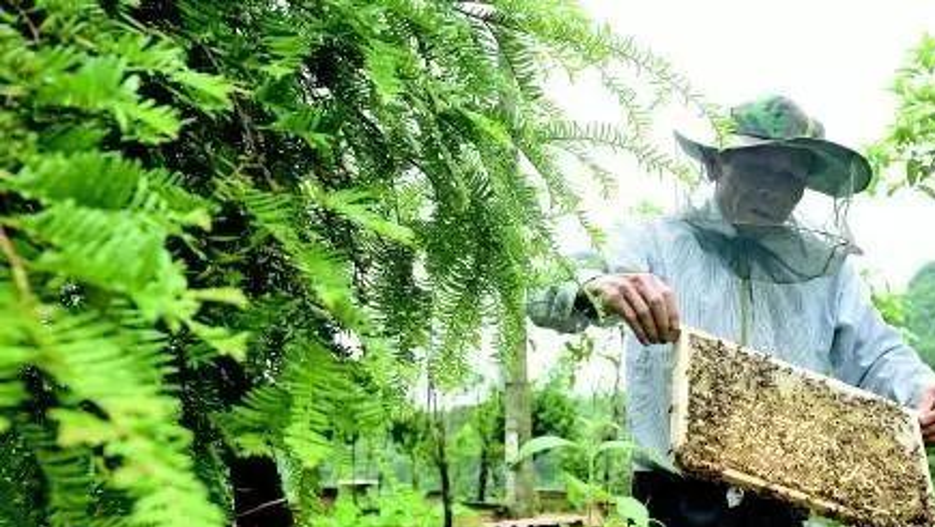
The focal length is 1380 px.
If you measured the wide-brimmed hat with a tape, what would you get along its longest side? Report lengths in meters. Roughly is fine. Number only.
0.4

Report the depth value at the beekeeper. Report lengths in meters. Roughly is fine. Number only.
2.9

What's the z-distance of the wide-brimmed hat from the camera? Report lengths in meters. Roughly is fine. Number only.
2.7

